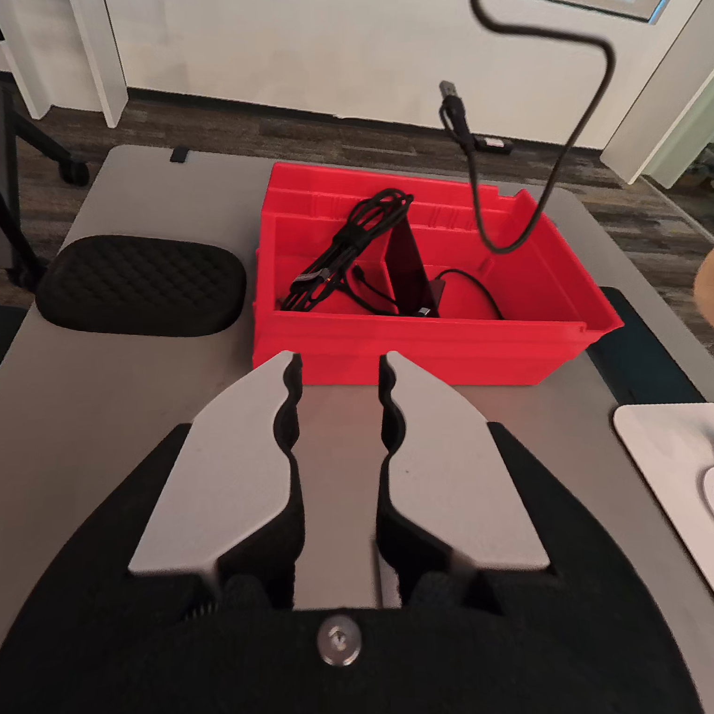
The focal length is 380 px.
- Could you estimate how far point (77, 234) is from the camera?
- Close to 16.4 inches.
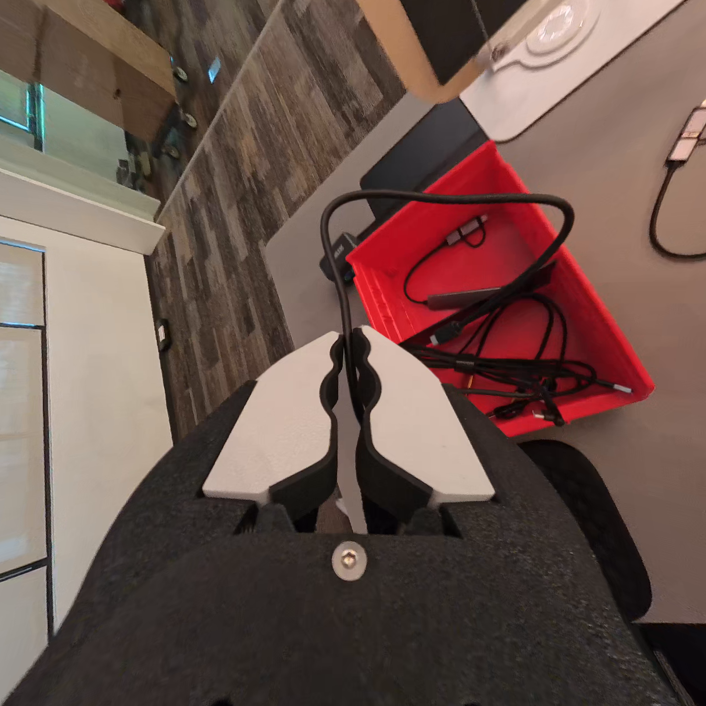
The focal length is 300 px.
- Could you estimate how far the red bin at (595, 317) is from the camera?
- Close to 10.7 inches.
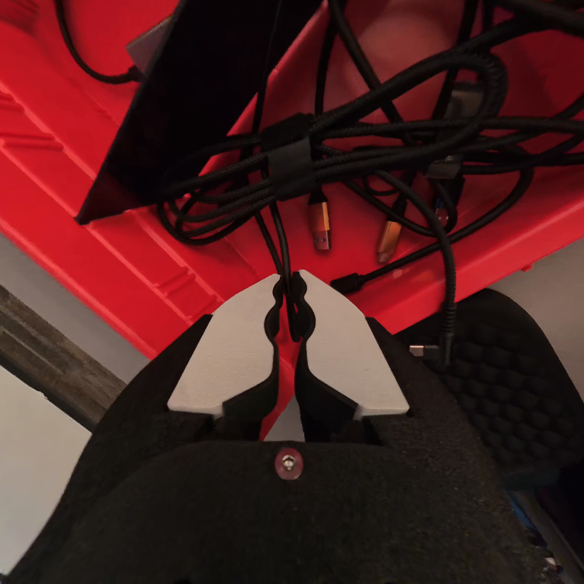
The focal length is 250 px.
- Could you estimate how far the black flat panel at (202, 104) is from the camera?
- Close to 4.3 inches.
